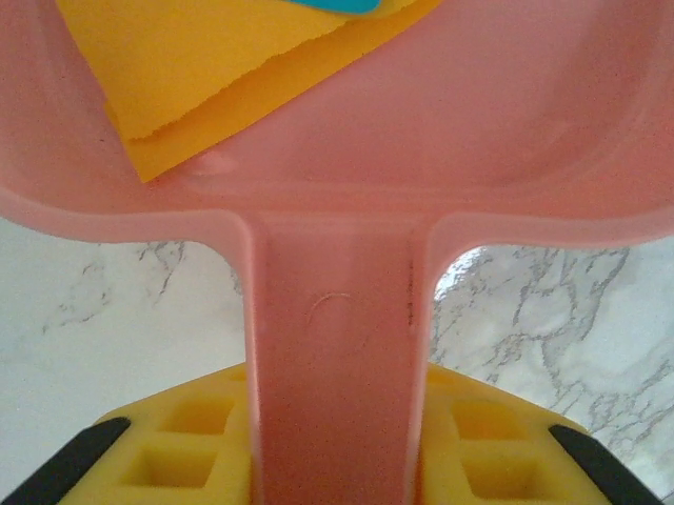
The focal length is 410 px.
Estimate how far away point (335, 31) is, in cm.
8.2
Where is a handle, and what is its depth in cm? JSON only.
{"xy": [338, 304], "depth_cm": 5.6}
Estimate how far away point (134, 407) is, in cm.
6.5
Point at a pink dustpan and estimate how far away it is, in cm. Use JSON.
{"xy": [511, 121], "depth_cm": 8.6}
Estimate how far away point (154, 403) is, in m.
0.066
